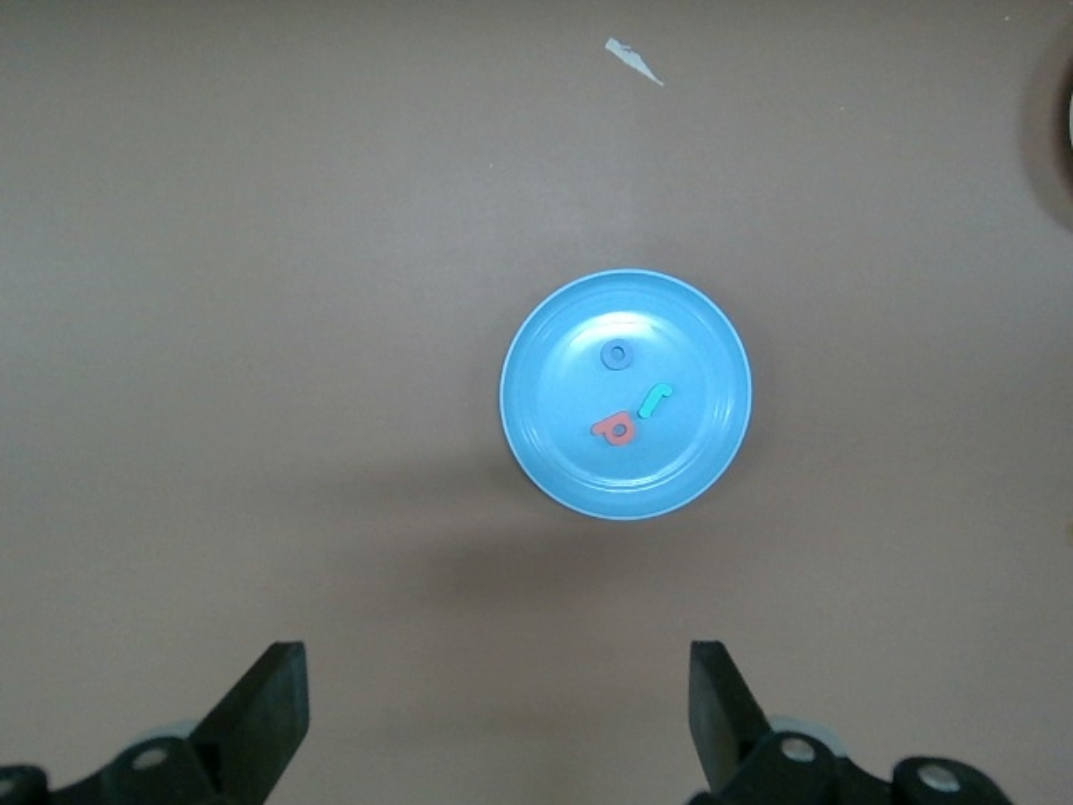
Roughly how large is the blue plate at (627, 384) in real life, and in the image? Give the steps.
Actual size: about 19.8 cm
Edge pixels: (625, 269), (625, 519)
Size in pixels = 519 - 269 = 250 px
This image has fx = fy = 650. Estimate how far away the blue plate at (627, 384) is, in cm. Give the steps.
Depth = focal length * actual size / size in pixels = 650 * 19.8 / 250 = 51.5 cm
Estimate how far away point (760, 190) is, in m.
0.515
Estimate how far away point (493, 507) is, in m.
0.540
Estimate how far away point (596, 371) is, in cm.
52.4
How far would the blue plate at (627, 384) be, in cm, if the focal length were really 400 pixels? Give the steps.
Depth = focal length * actual size / size in pixels = 400 * 19.8 / 250 = 31.7 cm
